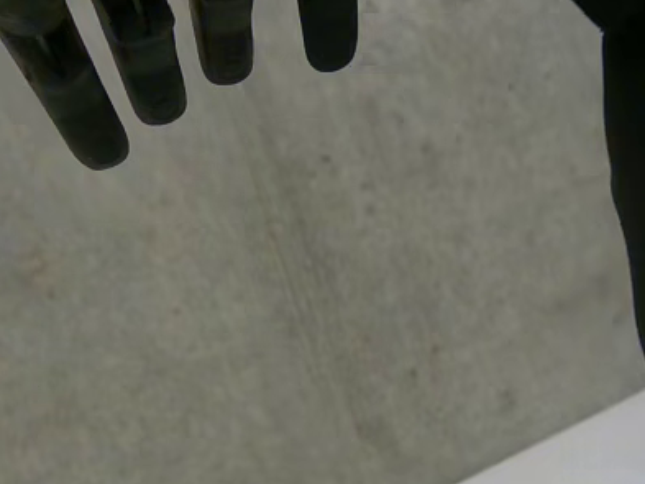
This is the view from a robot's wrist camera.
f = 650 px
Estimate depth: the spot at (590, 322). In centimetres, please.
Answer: 84.0
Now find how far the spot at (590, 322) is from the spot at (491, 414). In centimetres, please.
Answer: 18.9
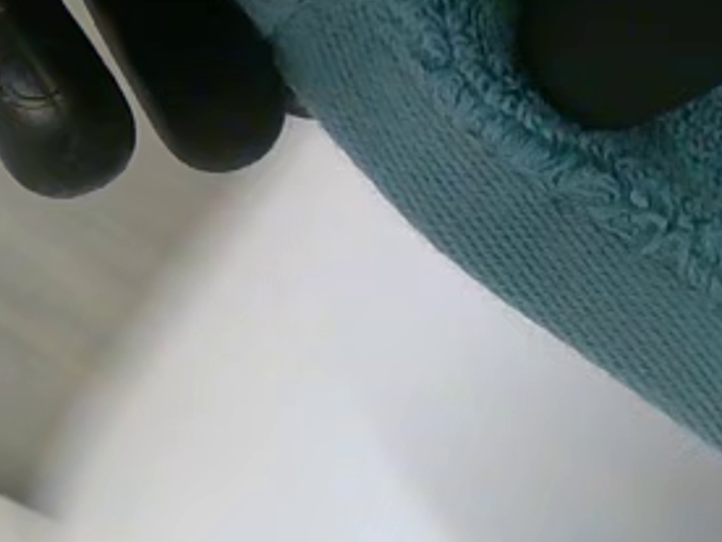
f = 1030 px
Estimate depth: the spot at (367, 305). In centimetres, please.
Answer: 44.2
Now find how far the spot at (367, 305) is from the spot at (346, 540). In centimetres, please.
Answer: 10.9
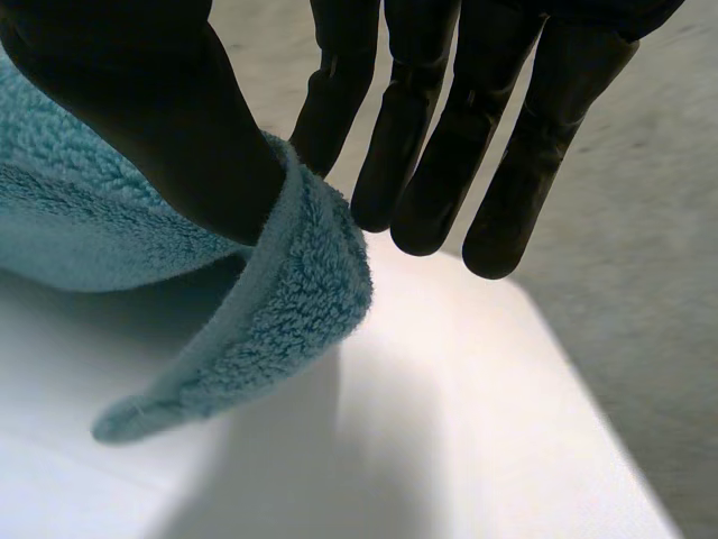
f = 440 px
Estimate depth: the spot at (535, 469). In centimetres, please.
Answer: 27.0
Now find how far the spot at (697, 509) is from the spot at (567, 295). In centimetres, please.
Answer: 47.5
